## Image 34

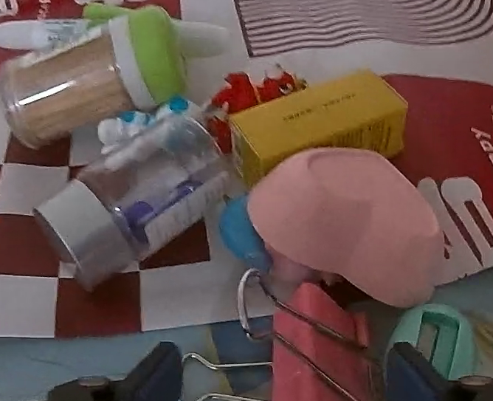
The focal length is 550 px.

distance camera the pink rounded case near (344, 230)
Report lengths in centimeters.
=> Roughly 18.3 cm
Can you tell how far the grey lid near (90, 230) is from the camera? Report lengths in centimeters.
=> Roughly 18.4 cm
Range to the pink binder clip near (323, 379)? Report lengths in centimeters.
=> Roughly 16.3 cm
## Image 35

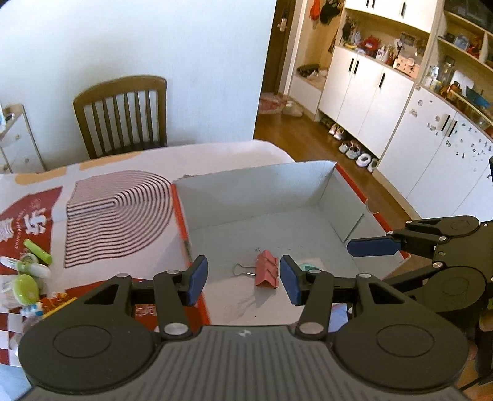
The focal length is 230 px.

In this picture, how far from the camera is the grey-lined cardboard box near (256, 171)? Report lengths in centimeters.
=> Roughly 34.2 cm
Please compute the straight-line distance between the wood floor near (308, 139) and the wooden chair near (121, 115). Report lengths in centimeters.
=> Roughly 180.4 cm
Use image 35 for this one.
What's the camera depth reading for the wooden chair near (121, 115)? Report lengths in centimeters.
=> Roughly 96.7 cm
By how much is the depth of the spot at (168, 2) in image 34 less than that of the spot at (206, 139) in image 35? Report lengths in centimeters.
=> 94.4 cm
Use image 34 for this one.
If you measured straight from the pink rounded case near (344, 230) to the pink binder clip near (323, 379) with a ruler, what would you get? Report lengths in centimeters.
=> Roughly 5.0 cm
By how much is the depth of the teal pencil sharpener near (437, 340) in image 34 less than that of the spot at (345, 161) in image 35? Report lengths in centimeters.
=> 185.8 cm
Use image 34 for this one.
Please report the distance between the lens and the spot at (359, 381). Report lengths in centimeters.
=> Roughly 17.2 cm
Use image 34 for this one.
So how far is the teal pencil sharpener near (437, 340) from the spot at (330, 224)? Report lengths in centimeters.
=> Roughly 5.3 cm
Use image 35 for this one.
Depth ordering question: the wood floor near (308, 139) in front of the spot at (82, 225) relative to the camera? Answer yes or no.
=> No
